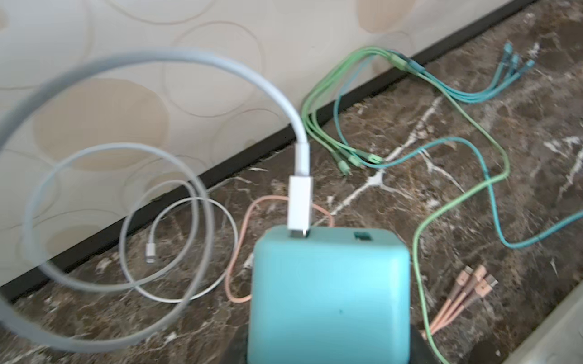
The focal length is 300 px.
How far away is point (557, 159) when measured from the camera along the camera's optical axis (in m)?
0.319

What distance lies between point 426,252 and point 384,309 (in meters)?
0.261

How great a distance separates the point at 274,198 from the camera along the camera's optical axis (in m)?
0.352

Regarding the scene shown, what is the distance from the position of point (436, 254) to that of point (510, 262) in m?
0.073

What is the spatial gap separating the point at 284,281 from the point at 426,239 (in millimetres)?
276

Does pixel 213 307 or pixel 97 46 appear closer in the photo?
pixel 97 46

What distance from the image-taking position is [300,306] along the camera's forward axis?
2.95 inches

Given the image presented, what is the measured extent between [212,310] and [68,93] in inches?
8.55

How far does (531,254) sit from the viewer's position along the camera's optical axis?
0.933 feet

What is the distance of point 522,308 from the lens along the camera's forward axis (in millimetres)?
268

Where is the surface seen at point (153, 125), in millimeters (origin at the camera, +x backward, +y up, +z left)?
(-323, 55, 137)

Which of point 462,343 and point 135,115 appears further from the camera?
point 135,115

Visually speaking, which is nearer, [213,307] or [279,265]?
[279,265]

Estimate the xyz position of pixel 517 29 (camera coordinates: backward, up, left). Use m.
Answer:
(-0.402, 0.211, -0.332)

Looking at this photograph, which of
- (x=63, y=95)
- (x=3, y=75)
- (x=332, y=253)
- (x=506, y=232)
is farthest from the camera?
(x=506, y=232)

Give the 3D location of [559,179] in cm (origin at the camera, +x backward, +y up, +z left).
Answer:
(-30.9, 0.2, -30.2)

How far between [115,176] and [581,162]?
52.1cm

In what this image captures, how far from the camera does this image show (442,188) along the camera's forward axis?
0.328 m

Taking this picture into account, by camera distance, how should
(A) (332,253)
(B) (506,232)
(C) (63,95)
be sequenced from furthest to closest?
(B) (506,232)
(C) (63,95)
(A) (332,253)

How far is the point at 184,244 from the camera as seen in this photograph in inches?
13.67

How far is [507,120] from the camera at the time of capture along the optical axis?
0.348 metres

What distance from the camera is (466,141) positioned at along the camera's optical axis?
34.5cm

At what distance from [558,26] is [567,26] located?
0.043ft
